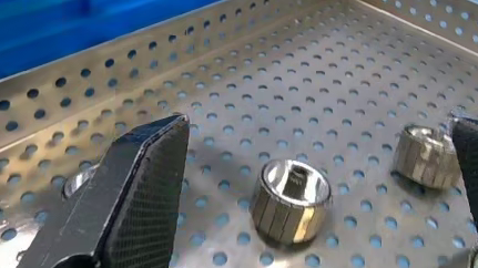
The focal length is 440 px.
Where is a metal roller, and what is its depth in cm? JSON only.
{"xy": [291, 202], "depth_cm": 19.2}
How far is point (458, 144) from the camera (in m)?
0.102
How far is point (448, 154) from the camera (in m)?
0.227
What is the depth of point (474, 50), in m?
0.365
